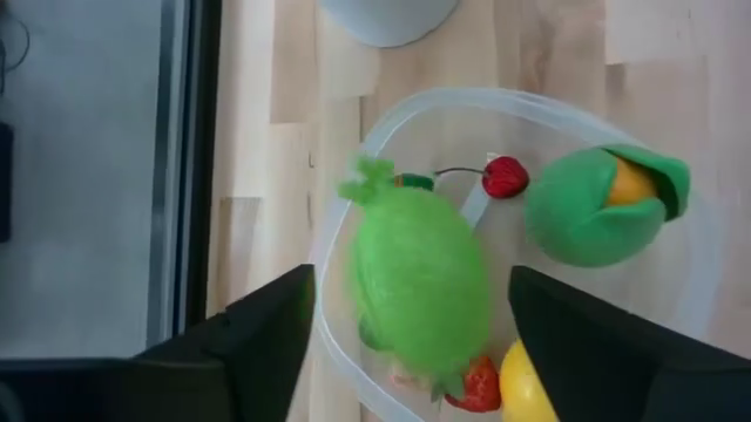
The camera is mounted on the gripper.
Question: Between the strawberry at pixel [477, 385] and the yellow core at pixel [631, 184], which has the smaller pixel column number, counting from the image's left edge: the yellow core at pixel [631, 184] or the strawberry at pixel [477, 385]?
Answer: The strawberry

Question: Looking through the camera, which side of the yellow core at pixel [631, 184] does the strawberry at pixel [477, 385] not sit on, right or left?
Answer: Right

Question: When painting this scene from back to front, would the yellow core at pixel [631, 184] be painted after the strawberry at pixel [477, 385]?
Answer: Yes

